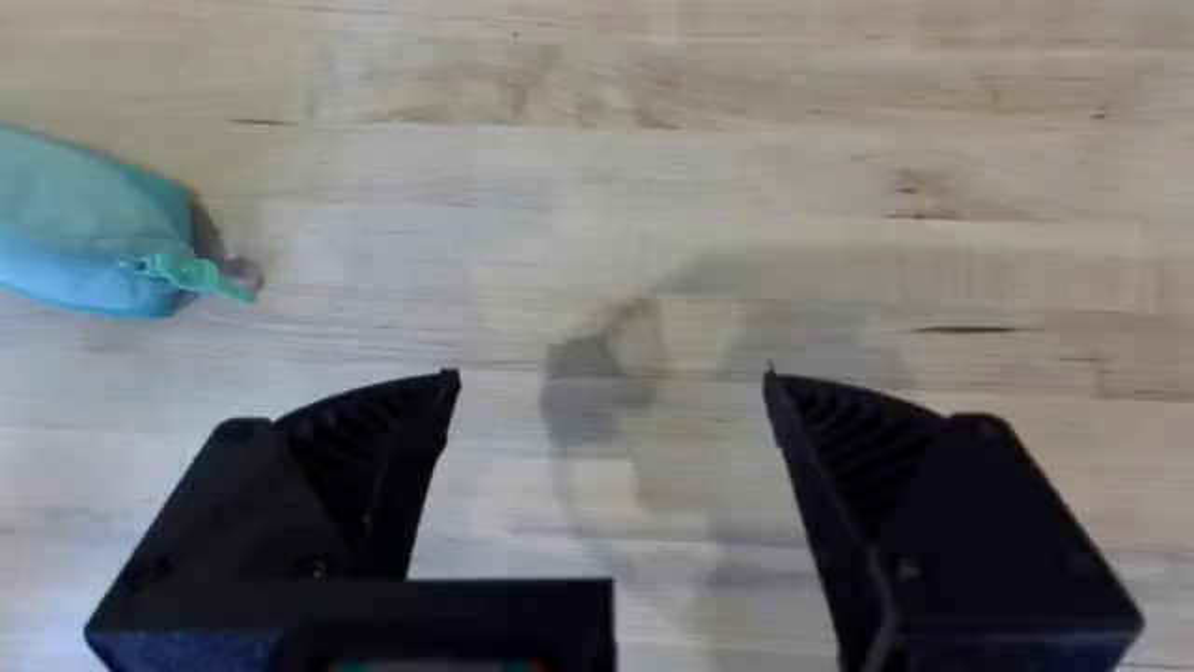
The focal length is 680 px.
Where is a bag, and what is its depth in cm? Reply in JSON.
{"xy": [97, 226], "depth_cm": 32.4}
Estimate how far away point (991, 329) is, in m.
0.360
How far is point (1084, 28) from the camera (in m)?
0.357
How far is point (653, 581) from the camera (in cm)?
37.3
